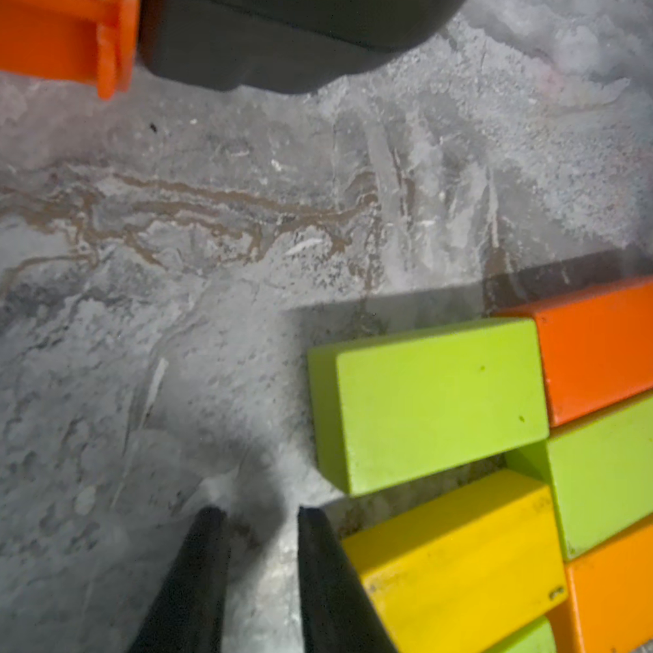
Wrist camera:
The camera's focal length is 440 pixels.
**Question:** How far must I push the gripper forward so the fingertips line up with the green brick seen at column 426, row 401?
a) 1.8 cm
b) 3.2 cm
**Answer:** a) 1.8 cm

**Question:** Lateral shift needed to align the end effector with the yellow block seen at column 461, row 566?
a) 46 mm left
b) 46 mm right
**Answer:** b) 46 mm right

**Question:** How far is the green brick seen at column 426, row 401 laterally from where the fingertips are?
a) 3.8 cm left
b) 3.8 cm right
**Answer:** b) 3.8 cm right

